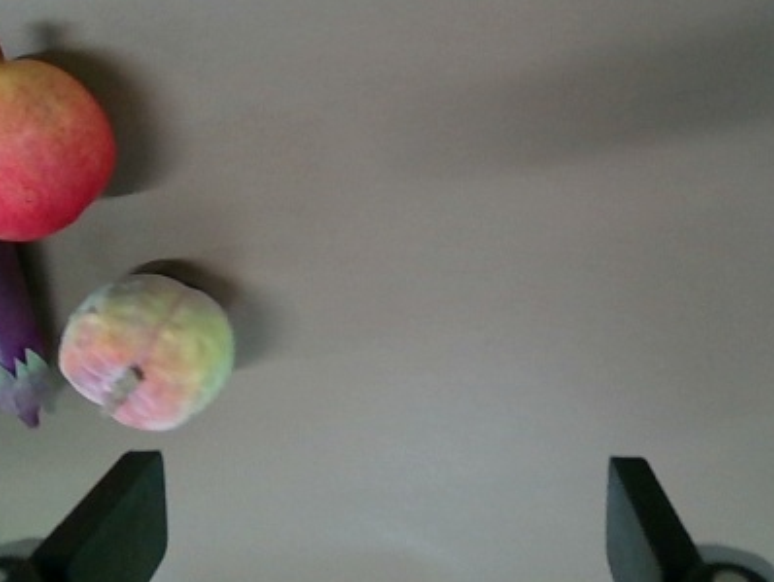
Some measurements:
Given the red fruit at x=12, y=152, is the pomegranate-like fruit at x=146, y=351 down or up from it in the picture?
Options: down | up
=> down
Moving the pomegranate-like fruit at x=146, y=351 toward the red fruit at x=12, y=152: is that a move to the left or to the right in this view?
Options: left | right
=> left
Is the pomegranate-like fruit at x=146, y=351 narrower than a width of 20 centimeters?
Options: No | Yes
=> Yes
